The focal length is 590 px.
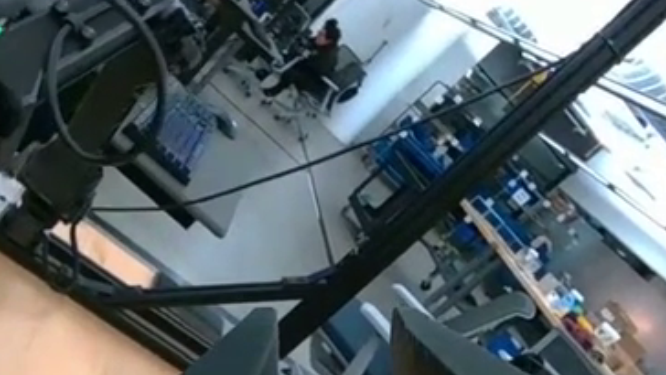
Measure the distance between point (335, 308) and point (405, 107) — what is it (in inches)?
197.67

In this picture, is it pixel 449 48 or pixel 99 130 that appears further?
pixel 449 48

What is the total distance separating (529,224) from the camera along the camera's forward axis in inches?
223.68

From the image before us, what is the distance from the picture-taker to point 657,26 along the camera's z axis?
0.71 metres

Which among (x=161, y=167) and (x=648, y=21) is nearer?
(x=648, y=21)

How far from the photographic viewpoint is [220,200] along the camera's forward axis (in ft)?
3.94

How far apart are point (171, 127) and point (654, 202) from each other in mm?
5319

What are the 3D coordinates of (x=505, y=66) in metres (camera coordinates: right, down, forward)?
(1.506, -1.054, 5.459)

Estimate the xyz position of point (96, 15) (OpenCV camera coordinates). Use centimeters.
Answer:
(-16.4, -11.9, 40.2)

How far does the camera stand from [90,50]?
1.277 feet

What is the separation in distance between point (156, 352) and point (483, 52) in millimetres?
5167

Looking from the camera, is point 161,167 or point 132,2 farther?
point 161,167

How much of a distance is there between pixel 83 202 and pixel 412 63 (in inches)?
203.84

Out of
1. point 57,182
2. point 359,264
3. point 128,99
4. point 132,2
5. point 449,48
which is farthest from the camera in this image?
point 449,48

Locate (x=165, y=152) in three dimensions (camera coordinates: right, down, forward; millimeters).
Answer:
(-323, -66, 1121)

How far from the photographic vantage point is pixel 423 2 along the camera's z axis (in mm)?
5585

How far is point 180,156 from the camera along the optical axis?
1167 millimetres

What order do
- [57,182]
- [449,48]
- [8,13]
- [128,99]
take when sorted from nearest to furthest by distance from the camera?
[8,13] → [128,99] → [57,182] → [449,48]

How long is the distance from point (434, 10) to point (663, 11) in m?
5.10

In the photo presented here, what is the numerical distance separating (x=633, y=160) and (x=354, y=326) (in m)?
4.30

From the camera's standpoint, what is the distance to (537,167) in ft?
19.39

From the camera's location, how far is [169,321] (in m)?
0.85

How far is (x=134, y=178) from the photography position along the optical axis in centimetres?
107.8
